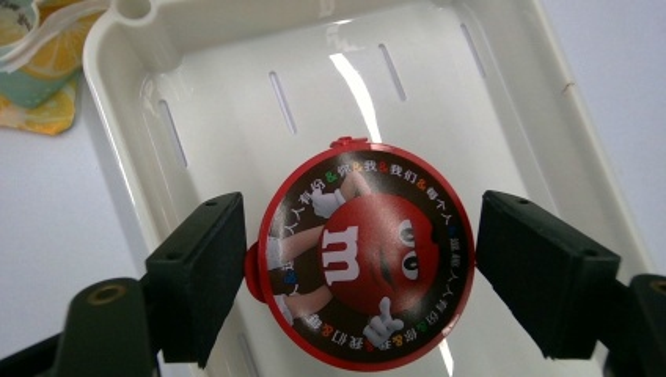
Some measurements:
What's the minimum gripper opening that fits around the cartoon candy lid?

Roughly 0.06 m

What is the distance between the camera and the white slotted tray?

Roughly 0.17 m

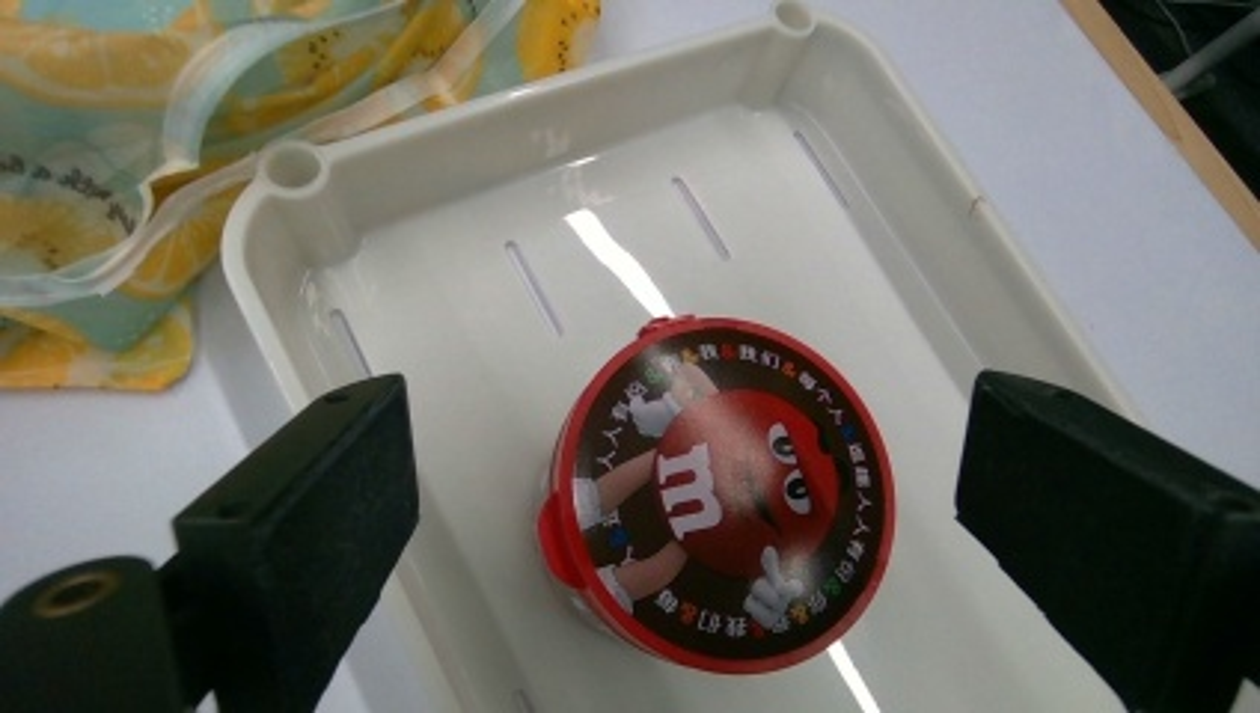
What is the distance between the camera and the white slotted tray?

Roughly 0.23 m

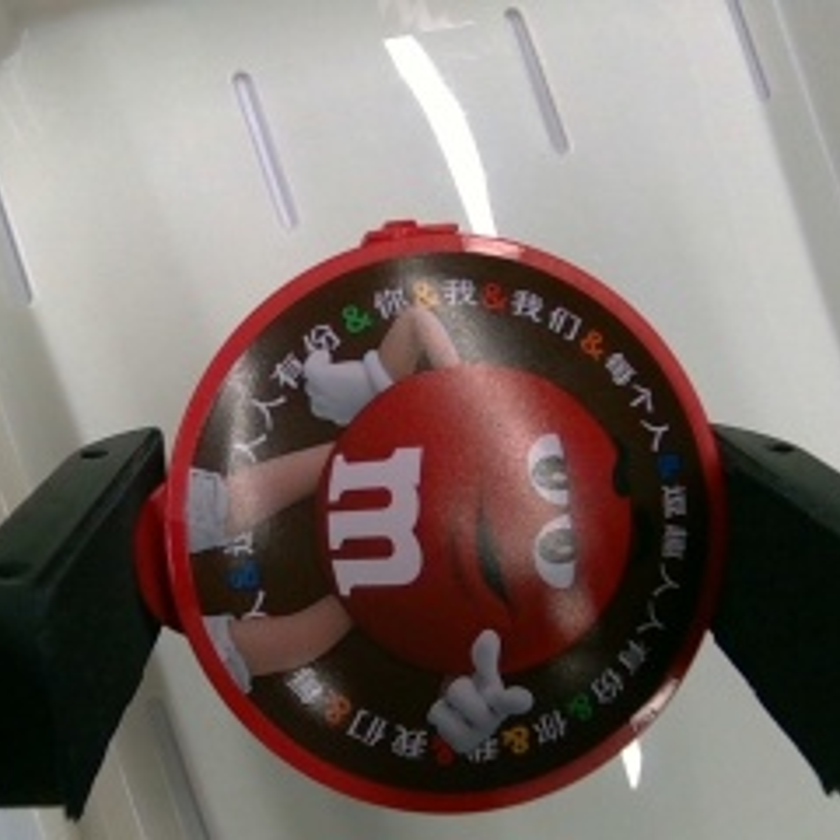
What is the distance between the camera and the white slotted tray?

Roughly 0.16 m

